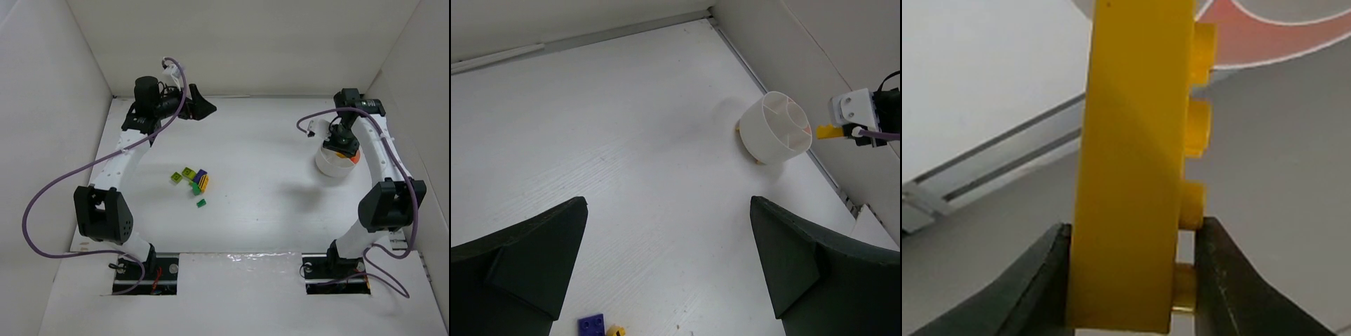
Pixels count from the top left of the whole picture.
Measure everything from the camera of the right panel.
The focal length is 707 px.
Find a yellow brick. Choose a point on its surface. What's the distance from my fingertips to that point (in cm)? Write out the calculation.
Where the fingertips would meet: pixel (1136, 233), depth ≈ 14.9 cm
Yellow brick: pixel (1136, 164), depth ≈ 12.9 cm
Ahead = object depth - fingertip depth = 12.9 - 14.9 = -2.0 cm
Right of the fingertips ≈ 0.1 cm
Down from the fingertips ≈ -1.5 cm
Total distance = √(ahead² + right² + down²) = √((-2.0)² + 0.1² + (-1.5)²) = 2.5 cm
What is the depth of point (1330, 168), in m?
0.411
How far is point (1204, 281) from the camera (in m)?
0.114
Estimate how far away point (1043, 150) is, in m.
0.450
